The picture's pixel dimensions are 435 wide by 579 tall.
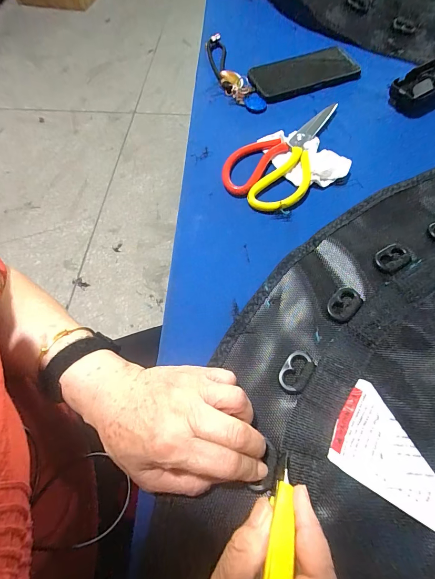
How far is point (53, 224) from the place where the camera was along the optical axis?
51.25 inches

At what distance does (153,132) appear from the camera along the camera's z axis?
1574mm

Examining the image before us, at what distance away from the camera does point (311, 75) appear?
46.6 centimetres

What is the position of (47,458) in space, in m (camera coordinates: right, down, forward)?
(-0.186, 0.185, 0.336)

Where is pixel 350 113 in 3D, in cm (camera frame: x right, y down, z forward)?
(19.4, -25.8, 43.6)

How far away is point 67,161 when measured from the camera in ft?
4.939

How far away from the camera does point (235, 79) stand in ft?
1.538

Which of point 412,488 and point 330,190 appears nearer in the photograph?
point 412,488

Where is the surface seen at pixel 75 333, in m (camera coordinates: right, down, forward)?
(-0.141, 0.044, 0.302)

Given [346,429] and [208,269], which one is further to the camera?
[208,269]

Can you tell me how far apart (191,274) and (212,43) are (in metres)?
0.445

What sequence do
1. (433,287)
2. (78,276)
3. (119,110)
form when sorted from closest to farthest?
(433,287) < (78,276) < (119,110)

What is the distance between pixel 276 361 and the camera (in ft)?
0.958

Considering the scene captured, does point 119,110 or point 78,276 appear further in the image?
point 119,110

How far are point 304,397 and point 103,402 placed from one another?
0.176 m

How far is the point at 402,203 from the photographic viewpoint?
365mm

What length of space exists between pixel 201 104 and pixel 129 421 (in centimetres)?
44.5

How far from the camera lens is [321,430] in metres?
0.264

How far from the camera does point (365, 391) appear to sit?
0.275 metres

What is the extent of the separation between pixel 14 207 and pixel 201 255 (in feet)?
4.417

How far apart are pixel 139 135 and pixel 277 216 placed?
1479 mm

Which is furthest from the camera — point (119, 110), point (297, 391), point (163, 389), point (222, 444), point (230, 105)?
point (119, 110)

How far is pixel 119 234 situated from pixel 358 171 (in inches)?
41.74
